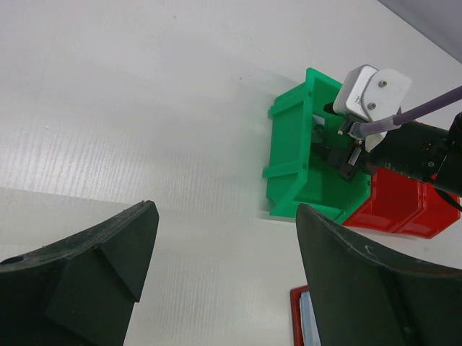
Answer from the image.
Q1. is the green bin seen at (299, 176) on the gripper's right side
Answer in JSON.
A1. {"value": true}

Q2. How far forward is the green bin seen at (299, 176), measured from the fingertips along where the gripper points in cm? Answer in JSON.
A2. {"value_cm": 11.7}

